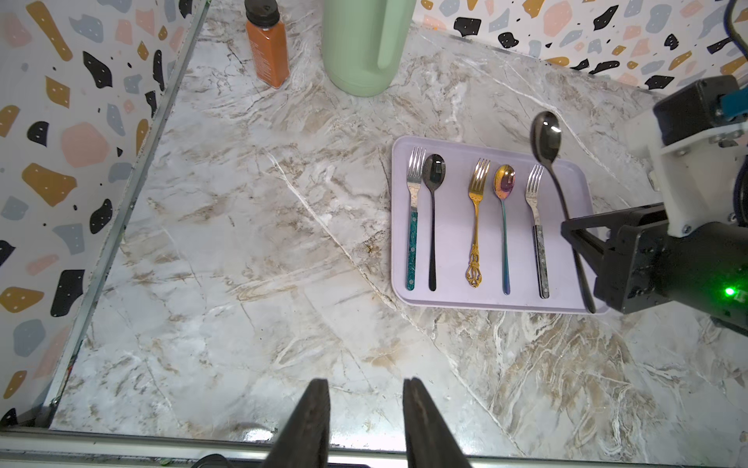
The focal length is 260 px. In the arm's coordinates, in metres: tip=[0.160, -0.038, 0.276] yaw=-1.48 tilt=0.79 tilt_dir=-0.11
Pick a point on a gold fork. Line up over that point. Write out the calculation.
Gold fork: pixel (473, 277)
Going straight down, the gripper lands at: (331, 345)
Offset right in the image ≈ 0.214 m
Offset up in the image ≈ 0.090 m
Image right, in the arm's axes = (cos(yaw), sin(yaw)) = (cos(-1.48), sin(-1.48)) = (0.091, -0.996)
Image up, in the arm's axes = (-sin(yaw), cos(yaw)) = (0.996, 0.091)
Move = offset right × image right + offset up × image up = 0.214 × (0.091, -0.996) + 0.090 × (0.996, 0.091) = (0.109, -0.205) m
Goal = tip + move = (0.160, -0.038) + (0.109, -0.205) = (0.269, -0.243) m
Length of the move = √(0.109² + (-0.205)²) = 0.232 m
Lined up before the move (within 0.02 m)? 0.232 ≥ 0.02, so no
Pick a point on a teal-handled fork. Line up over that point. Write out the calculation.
Teal-handled fork: pixel (417, 160)
Going straight down, the gripper lands at: (331, 345)
Offset right in the image ≈ 0.132 m
Offset up in the image ≈ 0.272 m
Image right, in the arm's axes = (cos(yaw), sin(yaw)) = (cos(-1.48), sin(-1.48)) = (0.091, -0.996)
Image up, in the arm's axes = (-sin(yaw), cos(yaw)) = (0.996, 0.091)
Move = offset right × image right + offset up × image up = 0.132 × (0.091, -0.996) + 0.272 × (0.996, 0.091) = (0.283, -0.107) m
Goal = tip + move = (0.160, -0.038) + (0.283, -0.107) = (0.443, -0.145) m
Length of the move = √(0.283² + (-0.107)²) = 0.303 m
Lined up before the move (within 0.02 m)? 0.303 ≥ 0.02, so no
